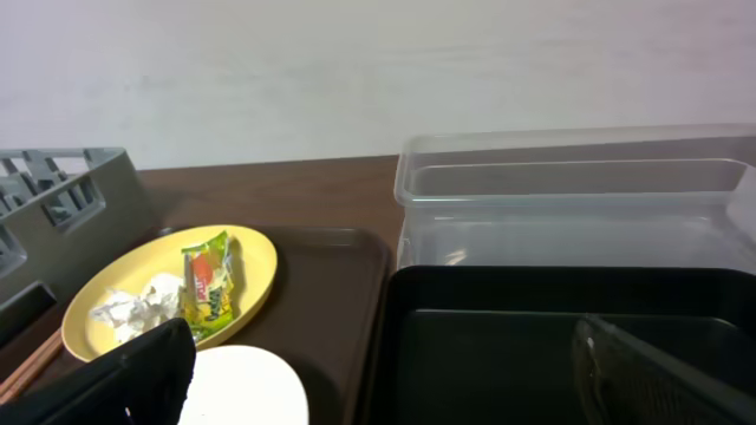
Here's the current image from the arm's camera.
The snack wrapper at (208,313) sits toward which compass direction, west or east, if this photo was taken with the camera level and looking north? West
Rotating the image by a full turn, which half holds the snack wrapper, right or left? Left
